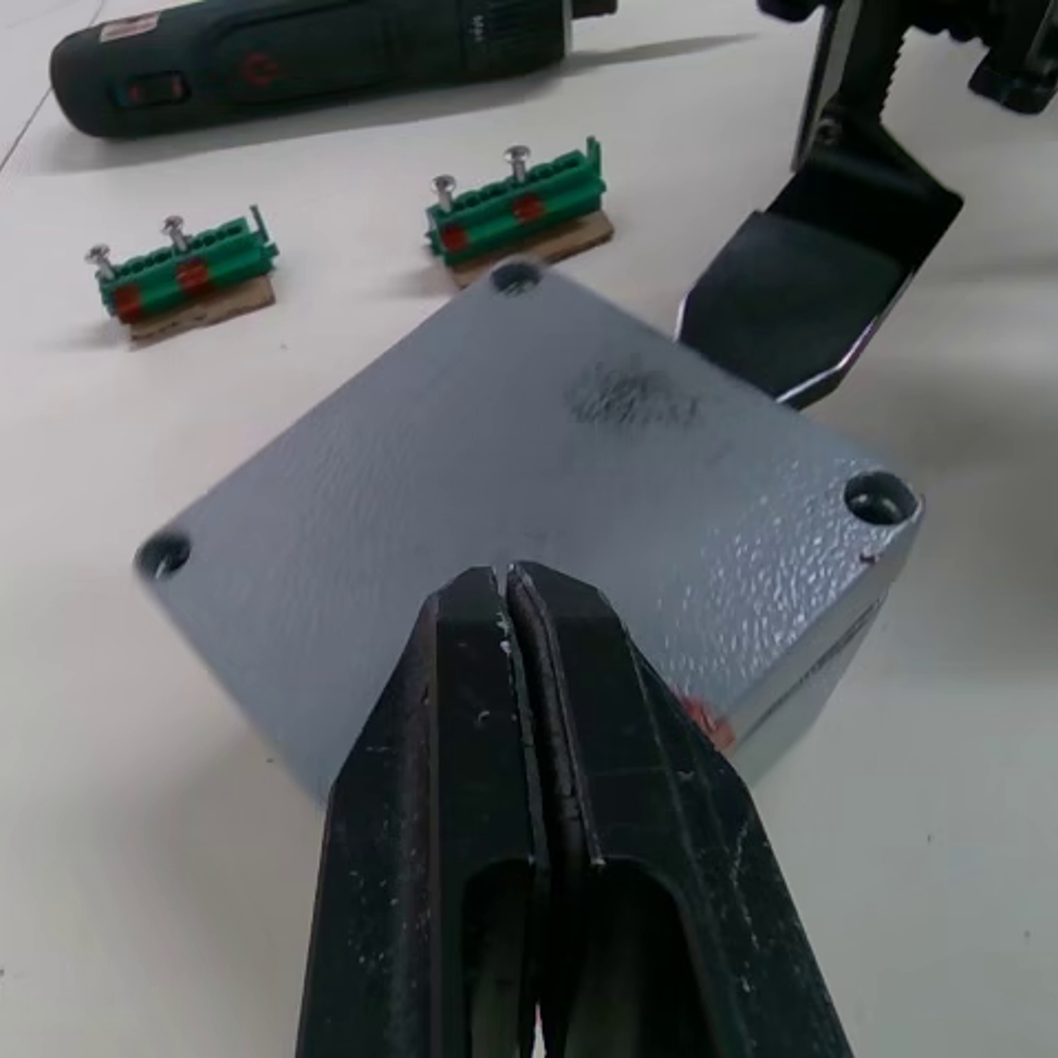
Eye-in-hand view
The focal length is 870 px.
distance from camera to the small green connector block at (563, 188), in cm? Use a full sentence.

The estimated depth of the small green connector block at (563, 188) from the camera is 22 cm.

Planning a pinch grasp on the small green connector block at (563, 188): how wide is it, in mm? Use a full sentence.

Measured across, the small green connector block at (563, 188) comes to 15 mm.

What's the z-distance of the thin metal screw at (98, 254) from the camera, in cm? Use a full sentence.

Looking through the camera, the thin metal screw at (98, 254) is about 23 cm away.

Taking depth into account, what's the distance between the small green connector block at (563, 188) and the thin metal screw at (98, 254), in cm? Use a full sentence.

As the crow flies, the small green connector block at (563, 188) to the thin metal screw at (98, 254) is 12 cm.

